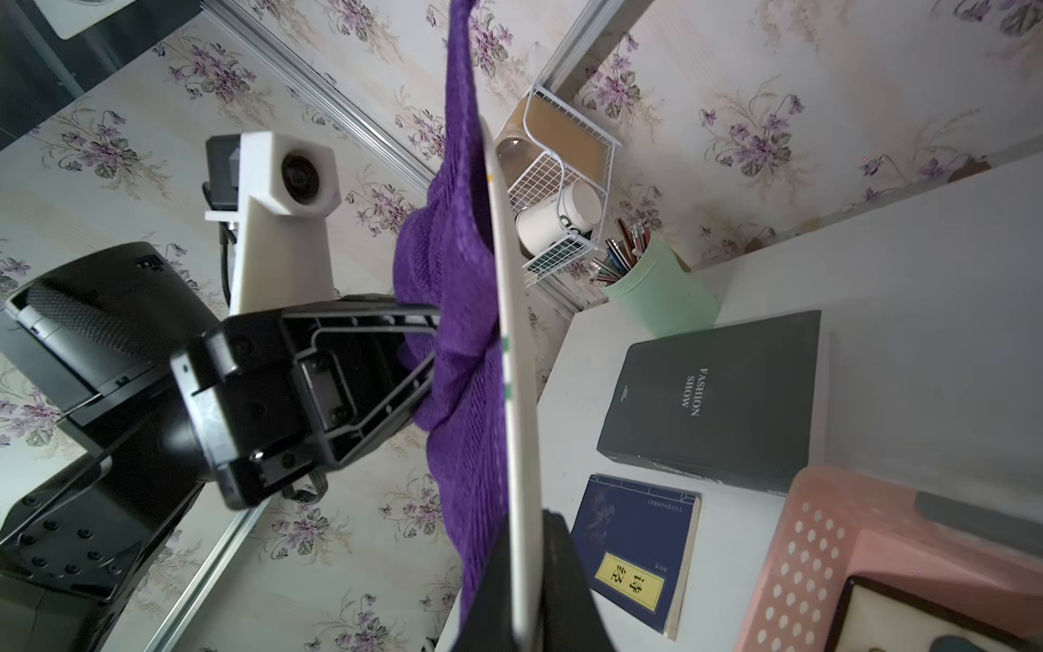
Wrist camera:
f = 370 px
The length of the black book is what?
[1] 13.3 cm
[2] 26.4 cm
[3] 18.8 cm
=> 2
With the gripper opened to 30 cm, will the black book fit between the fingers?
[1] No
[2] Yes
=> 2
